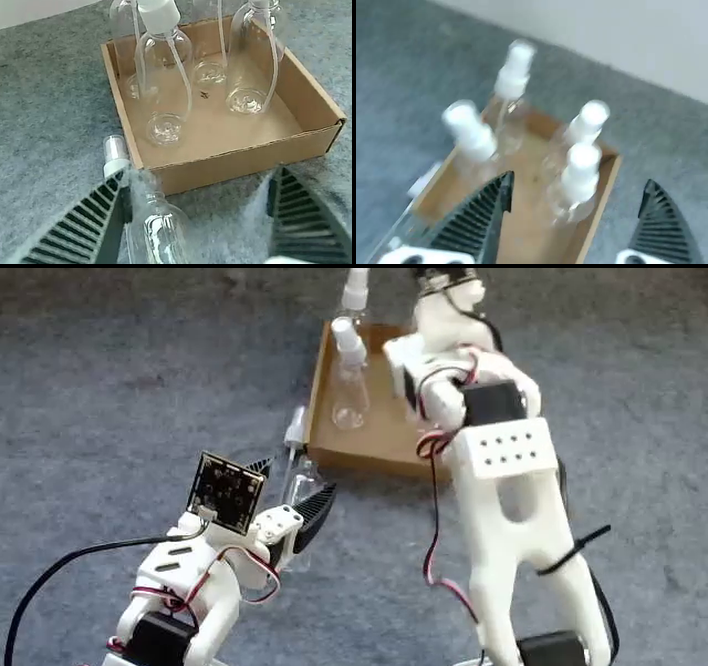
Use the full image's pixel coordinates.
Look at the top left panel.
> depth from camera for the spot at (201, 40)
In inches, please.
about 13.5 in
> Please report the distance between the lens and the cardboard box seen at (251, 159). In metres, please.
about 0.253 m
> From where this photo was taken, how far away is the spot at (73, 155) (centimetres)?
about 28.5 cm
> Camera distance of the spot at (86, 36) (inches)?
about 15.5 in
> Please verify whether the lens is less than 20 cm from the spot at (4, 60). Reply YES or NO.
NO
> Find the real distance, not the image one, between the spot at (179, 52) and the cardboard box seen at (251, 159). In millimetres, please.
about 91 mm
